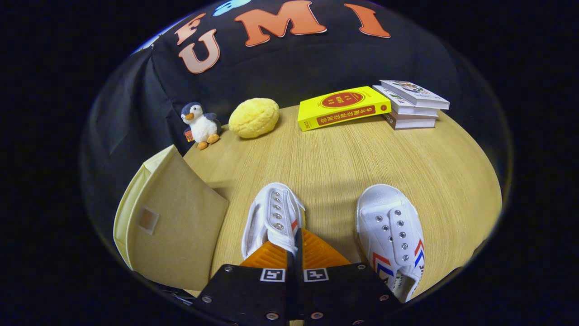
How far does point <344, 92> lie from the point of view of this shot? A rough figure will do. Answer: around 41 cm
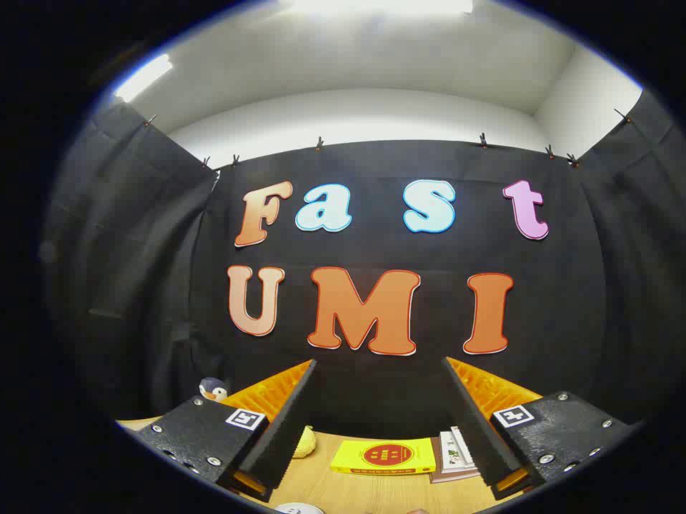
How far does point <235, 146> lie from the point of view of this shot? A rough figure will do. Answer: around 132 cm
